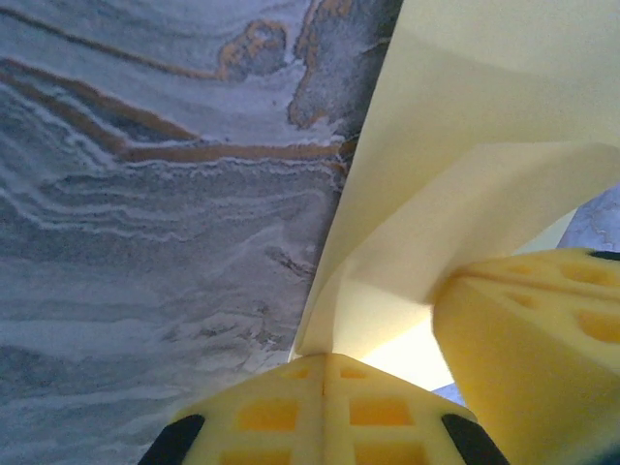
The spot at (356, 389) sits 2.8 in from the camera.
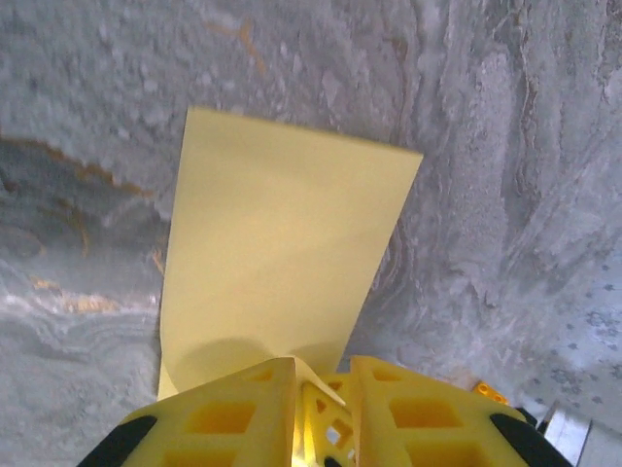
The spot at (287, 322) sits 6.4 in from the camera.
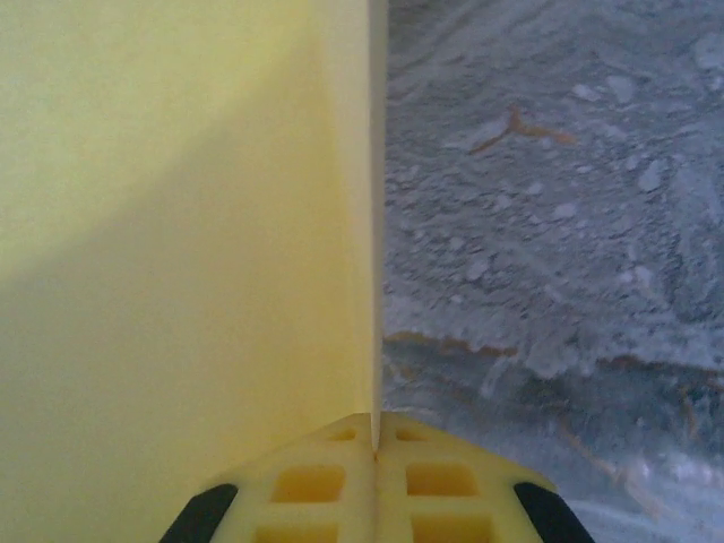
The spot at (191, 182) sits 4.8 in from the camera.
